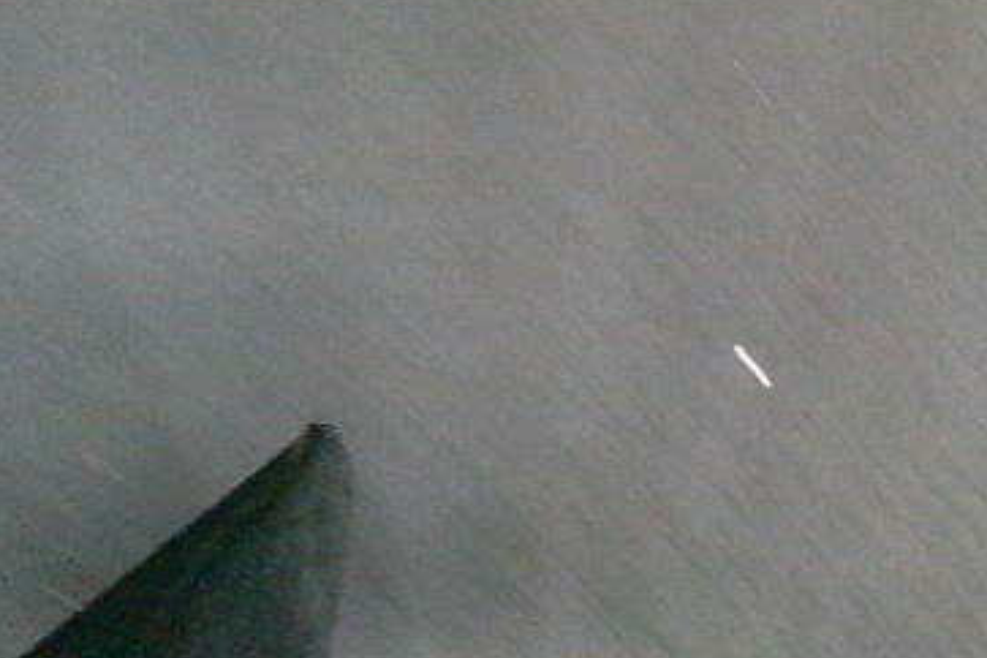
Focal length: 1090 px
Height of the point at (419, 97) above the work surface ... 0.0 in
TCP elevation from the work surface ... 8.6 in
